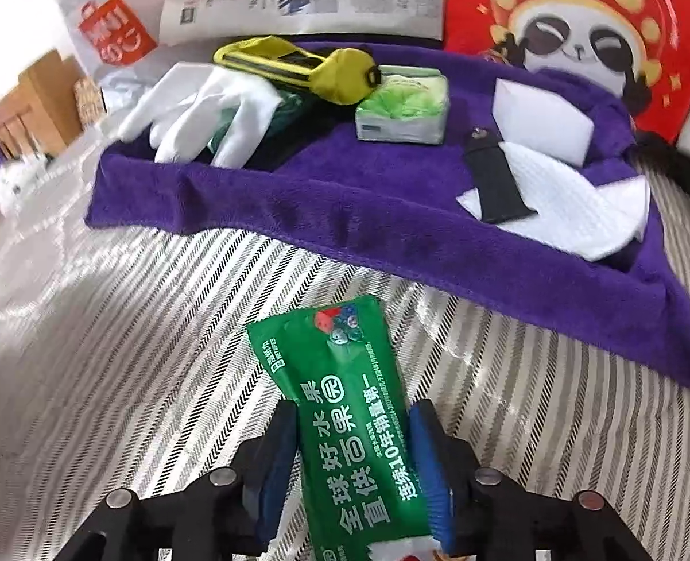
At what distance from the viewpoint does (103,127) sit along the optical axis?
34.6 centimetres

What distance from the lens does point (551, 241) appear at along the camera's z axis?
0.407ft

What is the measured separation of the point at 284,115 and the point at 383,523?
0.758 feet

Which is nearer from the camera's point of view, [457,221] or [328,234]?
[457,221]

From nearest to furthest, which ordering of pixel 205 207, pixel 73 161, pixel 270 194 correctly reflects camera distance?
pixel 270 194 → pixel 205 207 → pixel 73 161

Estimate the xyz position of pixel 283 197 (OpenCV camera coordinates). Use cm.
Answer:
(-2.7, -3.6, 14.9)

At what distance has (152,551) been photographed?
5.6cm

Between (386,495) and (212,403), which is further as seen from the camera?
(212,403)

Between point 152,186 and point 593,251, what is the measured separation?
219mm

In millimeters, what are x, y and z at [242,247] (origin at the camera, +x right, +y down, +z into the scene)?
(-53, -18, 177)

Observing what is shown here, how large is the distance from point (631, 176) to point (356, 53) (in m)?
0.182

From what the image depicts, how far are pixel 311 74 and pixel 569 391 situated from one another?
20.9 centimetres

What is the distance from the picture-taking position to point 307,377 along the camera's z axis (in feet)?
0.407

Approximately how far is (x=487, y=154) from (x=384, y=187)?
2.52 inches

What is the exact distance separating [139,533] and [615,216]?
0.593 feet

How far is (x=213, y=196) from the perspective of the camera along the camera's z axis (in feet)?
0.552

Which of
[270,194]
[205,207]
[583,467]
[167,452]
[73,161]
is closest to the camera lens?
[583,467]

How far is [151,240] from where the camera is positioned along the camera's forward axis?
0.192m

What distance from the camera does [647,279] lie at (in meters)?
0.101

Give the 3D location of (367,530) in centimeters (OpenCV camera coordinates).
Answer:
(0.7, 8.1, 9.4)

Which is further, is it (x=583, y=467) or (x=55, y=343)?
(x=55, y=343)

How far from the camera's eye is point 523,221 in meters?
0.151

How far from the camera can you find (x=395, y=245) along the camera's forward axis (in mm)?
142
